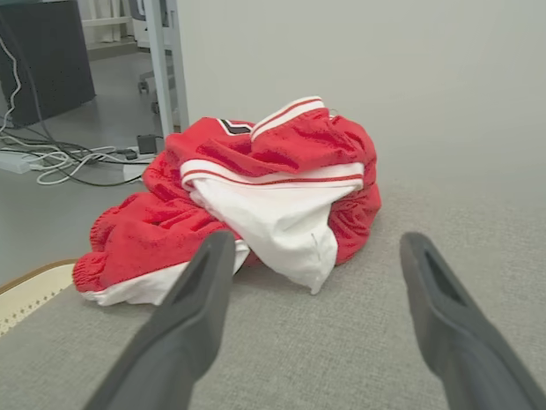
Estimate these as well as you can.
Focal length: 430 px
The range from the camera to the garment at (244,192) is 32 cm.
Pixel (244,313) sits 31 cm from the camera.
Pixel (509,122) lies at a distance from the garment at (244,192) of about 58 cm.
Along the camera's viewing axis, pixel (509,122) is 69 cm out.
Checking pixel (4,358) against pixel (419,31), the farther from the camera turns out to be pixel (419,31).
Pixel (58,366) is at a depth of 28 cm.
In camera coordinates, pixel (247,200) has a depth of 31 cm.
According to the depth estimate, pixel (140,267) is 30 cm from the camera.
